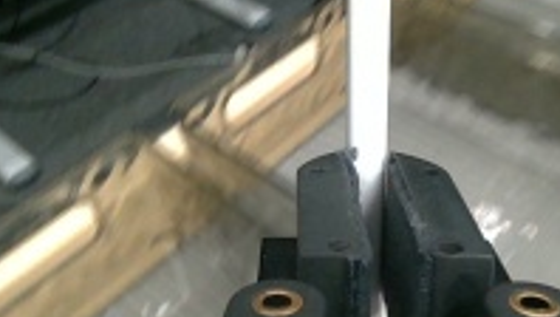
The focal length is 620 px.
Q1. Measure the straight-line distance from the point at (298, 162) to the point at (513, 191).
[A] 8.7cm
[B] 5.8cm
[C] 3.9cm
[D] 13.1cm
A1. D

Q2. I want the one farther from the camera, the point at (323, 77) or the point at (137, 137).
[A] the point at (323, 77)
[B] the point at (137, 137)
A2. A

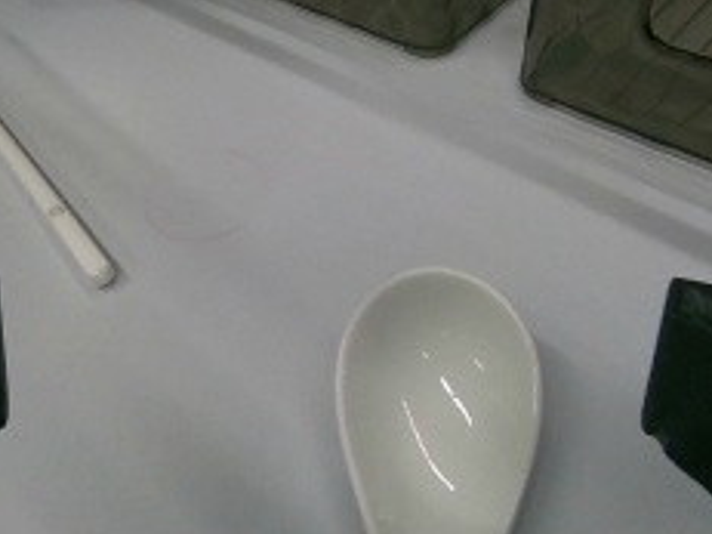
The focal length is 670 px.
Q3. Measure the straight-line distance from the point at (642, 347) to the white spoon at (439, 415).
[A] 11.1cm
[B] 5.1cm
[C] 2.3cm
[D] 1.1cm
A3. B

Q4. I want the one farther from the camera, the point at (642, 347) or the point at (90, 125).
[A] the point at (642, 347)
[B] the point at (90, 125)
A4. B

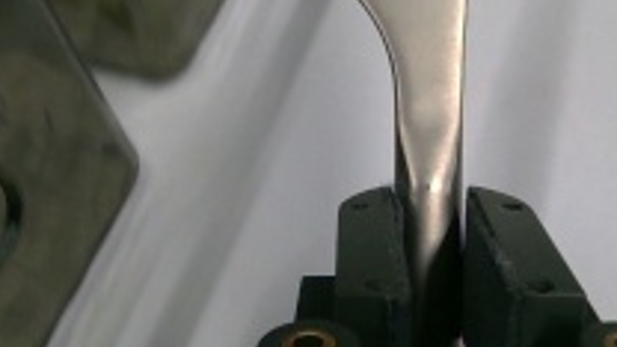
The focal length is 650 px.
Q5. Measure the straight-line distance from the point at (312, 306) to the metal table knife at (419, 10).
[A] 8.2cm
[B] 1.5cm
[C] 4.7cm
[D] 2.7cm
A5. C

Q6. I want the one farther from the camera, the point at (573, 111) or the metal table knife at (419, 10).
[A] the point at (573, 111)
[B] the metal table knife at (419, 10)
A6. A

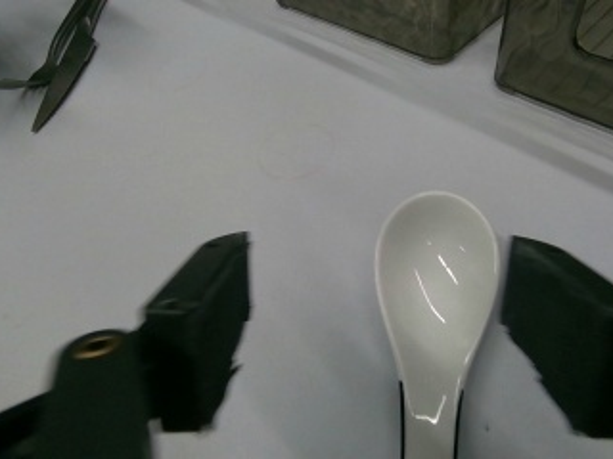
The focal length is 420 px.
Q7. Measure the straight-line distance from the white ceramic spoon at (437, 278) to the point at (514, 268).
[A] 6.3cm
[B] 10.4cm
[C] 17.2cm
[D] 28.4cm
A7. A

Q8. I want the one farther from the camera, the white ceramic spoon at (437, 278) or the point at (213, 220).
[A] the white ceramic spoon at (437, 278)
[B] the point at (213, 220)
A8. B

